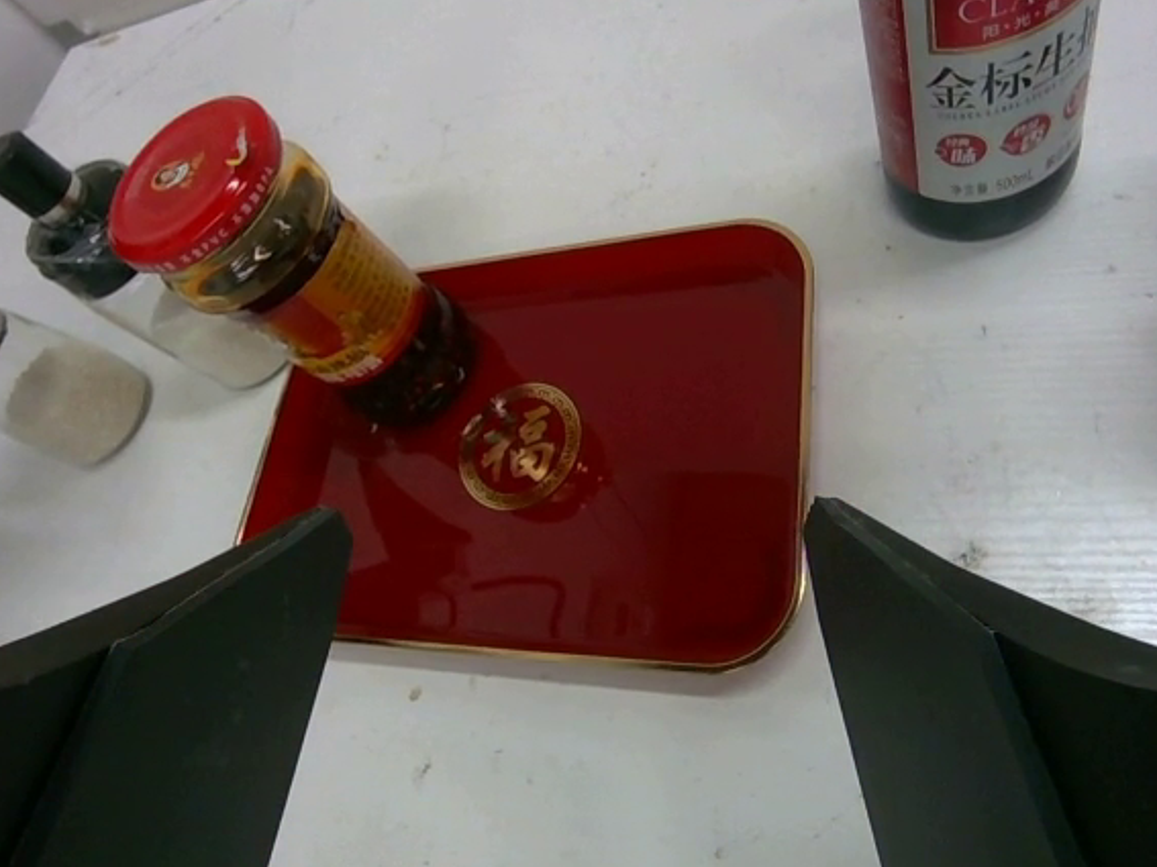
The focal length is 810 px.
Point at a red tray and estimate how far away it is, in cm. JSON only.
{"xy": [660, 562], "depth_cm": 28.3}
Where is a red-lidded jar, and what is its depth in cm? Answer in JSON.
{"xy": [227, 211], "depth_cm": 24.3}
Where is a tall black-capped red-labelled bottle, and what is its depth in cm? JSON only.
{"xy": [980, 11], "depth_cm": 20.2}
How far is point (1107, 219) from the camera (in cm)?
27.3
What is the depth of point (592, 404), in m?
0.321
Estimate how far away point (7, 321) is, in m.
0.380
